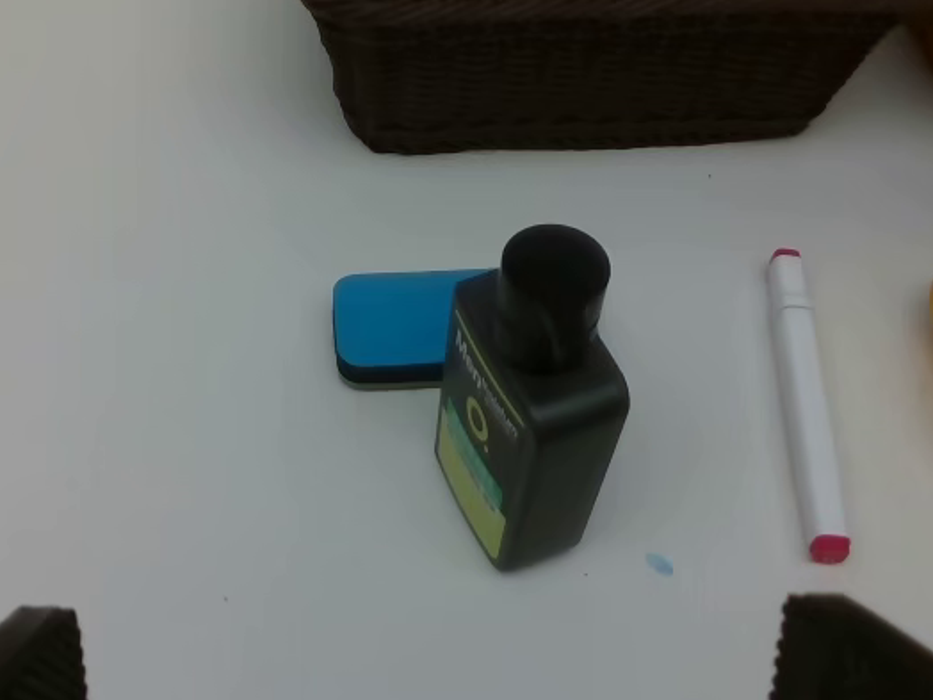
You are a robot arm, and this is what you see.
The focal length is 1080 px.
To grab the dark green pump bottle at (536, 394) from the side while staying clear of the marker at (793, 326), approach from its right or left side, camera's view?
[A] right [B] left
[B] left
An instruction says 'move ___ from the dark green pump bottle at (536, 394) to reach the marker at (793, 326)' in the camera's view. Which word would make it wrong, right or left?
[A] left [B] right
[A] left
